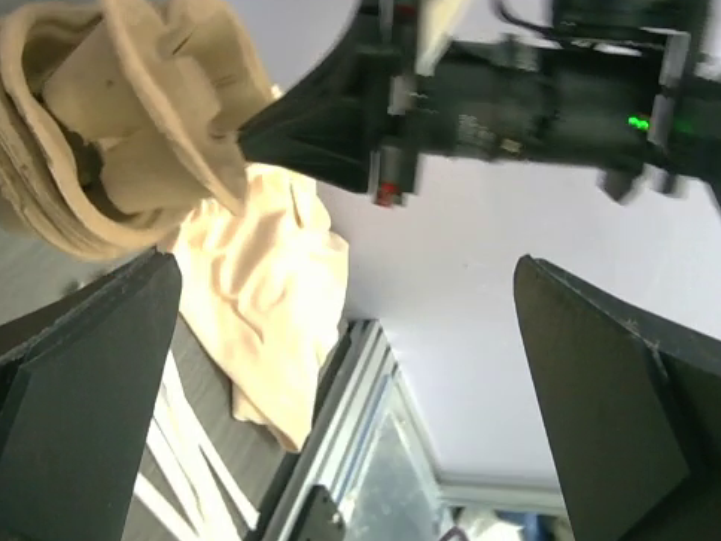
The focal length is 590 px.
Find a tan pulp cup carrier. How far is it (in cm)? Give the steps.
Location: (105, 111)
Endpoints: (72, 5), (160, 239)
Size in the image = sqrt((160 - 72)^2 + (239 - 5)^2) = 250 px
Actual size ≈ 10.5 cm
Depth = focal length * actual size / size in the image = 590 * 10.5 / 250 = 24.8 cm
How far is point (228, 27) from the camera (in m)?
0.367
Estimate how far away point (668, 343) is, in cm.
8.8
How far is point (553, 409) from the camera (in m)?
0.122
